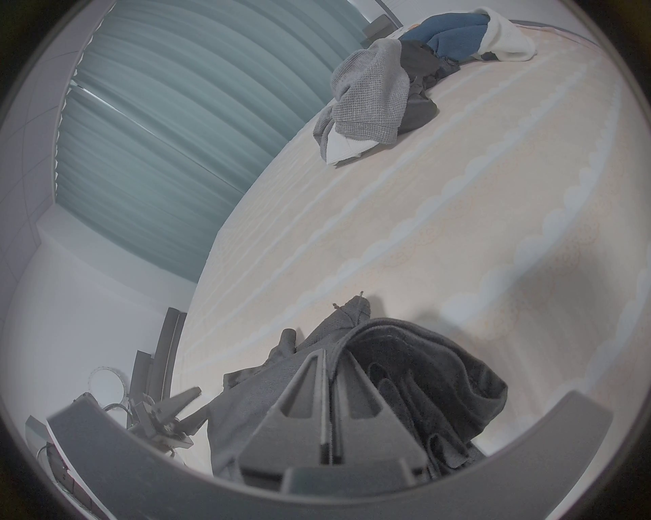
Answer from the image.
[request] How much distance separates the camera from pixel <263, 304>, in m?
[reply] ~0.237 m
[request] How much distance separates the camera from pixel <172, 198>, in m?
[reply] ~1.297 m
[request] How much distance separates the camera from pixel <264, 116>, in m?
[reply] ~1.048 m
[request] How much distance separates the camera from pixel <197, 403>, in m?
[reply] ~0.274 m
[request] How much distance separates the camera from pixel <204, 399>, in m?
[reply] ~0.255 m
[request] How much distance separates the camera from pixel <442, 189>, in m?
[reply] ~0.123 m
